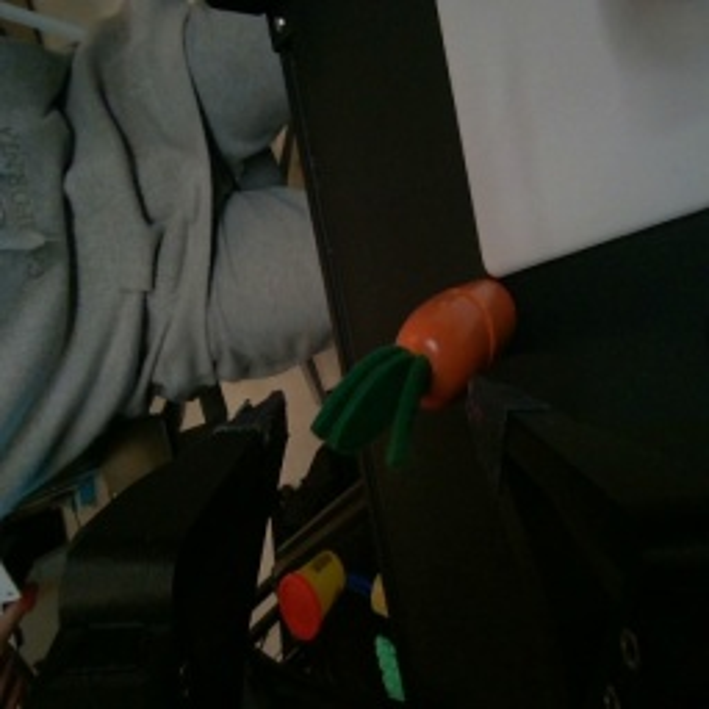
- sensor-to-table @ (x=386, y=167) distance: 9.7 inches
- farther from camera (the white sheet @ (x=596, y=126) vs the surface at (x=602, y=516)): the white sheet @ (x=596, y=126)
- less depth (the surface at (x=679, y=303) vs the surface at (x=78, y=643)): the surface at (x=78, y=643)
- camera range to the surface at (x=555, y=206): 7.6 inches
